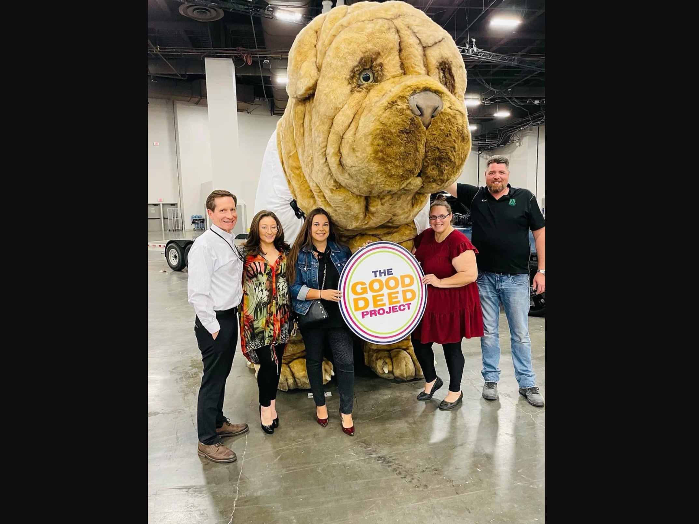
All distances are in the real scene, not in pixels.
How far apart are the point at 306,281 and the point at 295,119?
98 centimetres

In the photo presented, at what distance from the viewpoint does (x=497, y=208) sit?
2.73 m

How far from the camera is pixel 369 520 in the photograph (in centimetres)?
173

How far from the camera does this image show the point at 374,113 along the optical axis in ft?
6.46

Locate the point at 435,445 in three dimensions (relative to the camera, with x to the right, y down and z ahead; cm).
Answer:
(48, 102, 228)

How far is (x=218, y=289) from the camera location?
2053 mm

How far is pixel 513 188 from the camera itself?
276cm

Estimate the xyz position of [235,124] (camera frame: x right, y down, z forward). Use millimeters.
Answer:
(-2811, -3384, 10109)

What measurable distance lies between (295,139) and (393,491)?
197 centimetres

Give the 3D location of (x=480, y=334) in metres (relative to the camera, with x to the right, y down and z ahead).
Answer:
(0.82, 0.45, 2.59)

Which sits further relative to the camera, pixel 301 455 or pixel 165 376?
pixel 165 376

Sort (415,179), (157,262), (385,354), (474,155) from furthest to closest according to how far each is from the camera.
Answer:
1. (474,155)
2. (157,262)
3. (385,354)
4. (415,179)

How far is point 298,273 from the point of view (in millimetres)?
2301

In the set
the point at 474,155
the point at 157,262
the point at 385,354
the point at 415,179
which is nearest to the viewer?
the point at 415,179

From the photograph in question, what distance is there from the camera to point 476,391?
299 centimetres

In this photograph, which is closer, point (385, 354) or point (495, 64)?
point (385, 354)

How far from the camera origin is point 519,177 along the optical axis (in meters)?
16.9

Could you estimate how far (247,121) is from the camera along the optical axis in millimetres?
15078

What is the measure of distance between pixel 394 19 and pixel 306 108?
661 millimetres

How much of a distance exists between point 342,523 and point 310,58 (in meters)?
2.32

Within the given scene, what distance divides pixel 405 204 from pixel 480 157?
18878 mm

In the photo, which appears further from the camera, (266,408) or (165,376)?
(165,376)

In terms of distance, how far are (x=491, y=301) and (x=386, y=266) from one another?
0.92 metres
